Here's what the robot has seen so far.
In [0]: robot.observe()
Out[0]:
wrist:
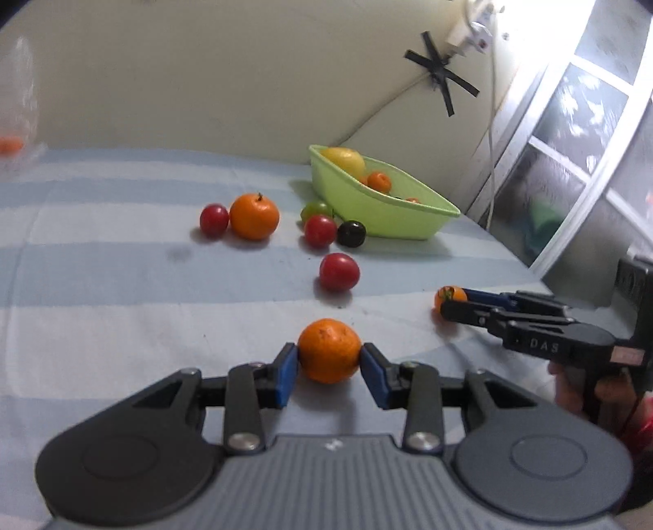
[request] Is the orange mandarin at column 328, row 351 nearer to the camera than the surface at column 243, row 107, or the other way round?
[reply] the orange mandarin at column 328, row 351
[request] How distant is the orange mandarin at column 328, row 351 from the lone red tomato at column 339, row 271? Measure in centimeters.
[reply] 9.1 centimeters
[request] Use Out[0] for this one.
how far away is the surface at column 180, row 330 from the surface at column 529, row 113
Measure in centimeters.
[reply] 83.4 centimeters
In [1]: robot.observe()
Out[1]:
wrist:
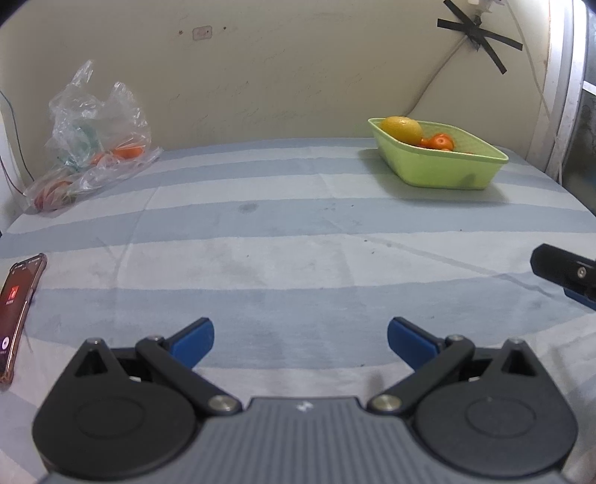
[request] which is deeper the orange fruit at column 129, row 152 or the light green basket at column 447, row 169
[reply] the orange fruit
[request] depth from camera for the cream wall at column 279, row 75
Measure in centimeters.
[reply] 40.4 centimeters
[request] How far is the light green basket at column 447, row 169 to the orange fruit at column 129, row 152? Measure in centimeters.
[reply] 49.6 centimeters
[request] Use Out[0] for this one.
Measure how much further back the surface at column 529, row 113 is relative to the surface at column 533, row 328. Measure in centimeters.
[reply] 39.0 centimeters
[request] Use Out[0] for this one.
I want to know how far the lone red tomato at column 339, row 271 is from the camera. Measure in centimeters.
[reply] 22.1 centimeters
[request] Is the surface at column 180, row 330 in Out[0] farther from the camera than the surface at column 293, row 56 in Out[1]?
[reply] no
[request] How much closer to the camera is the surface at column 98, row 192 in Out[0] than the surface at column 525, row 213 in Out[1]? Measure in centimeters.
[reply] 6.0 centimeters
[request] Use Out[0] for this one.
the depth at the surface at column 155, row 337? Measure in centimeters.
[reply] 14.5 centimeters
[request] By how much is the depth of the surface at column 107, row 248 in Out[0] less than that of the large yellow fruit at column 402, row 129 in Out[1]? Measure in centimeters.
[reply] 17.4 centimeters
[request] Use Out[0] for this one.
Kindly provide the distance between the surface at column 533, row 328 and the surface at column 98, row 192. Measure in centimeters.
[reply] 37.6 centimeters
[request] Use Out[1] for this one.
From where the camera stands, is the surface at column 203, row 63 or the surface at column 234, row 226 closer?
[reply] the surface at column 234, row 226
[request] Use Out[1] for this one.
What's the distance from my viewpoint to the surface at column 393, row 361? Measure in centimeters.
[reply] 15.5 centimeters
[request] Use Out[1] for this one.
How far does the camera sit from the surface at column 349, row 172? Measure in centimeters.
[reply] 34.3 centimeters
